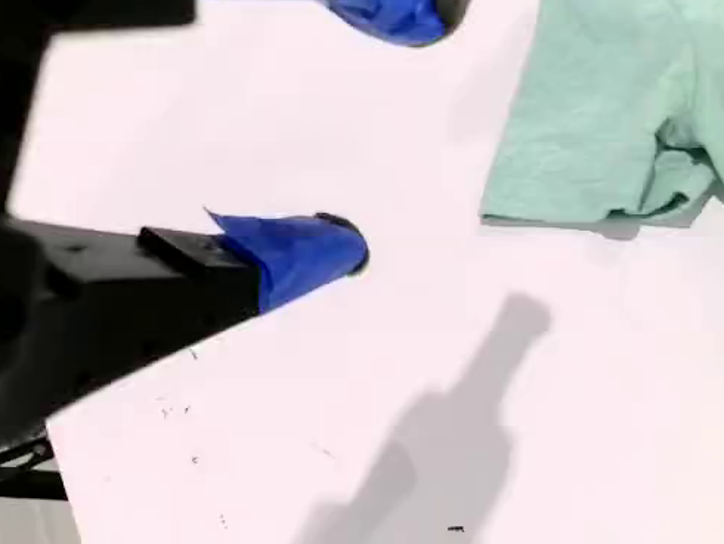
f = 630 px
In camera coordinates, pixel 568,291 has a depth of 16.3 centimeters.
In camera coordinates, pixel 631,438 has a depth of 14.4 centimeters.
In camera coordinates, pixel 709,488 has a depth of 13.1 centimeters.
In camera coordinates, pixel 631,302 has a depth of 15.1 centimeters.
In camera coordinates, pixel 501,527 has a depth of 16.1 centimeters.
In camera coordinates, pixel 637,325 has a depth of 14.9 centimeters.
